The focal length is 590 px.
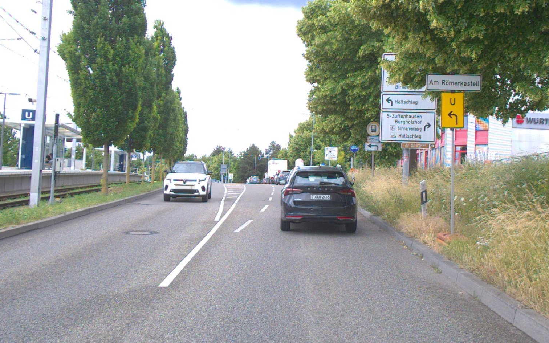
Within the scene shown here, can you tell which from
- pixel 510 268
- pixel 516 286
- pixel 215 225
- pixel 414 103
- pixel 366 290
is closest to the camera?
pixel 516 286

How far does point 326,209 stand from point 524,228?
6033mm

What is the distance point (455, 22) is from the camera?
995cm

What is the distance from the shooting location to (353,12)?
10061 mm

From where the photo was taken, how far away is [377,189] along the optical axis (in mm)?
17773

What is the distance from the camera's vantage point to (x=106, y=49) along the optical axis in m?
24.3

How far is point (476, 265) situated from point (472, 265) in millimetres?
99

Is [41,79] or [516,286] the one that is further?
[41,79]

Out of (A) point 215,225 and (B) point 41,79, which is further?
(B) point 41,79

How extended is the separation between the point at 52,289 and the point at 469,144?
54.0 meters

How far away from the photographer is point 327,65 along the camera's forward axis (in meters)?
25.8

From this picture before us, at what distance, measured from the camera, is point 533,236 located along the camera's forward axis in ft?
21.0

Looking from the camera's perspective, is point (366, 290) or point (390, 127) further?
point (390, 127)

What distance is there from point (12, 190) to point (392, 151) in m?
22.2

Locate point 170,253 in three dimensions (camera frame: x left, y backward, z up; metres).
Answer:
(1.77, -10.07, -1.33)

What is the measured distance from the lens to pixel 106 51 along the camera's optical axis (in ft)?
80.0

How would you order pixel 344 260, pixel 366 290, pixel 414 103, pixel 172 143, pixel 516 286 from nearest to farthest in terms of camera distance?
pixel 516 286
pixel 366 290
pixel 344 260
pixel 414 103
pixel 172 143

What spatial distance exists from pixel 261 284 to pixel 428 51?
19.1ft

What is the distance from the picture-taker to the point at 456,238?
31.2 feet

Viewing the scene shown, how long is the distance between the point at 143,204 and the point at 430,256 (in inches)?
564

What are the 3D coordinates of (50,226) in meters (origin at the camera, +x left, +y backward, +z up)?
(5.09, -13.54, -1.19)

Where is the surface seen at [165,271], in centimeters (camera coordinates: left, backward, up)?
(154, -837, -134)

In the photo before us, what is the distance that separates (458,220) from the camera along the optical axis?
11570 millimetres
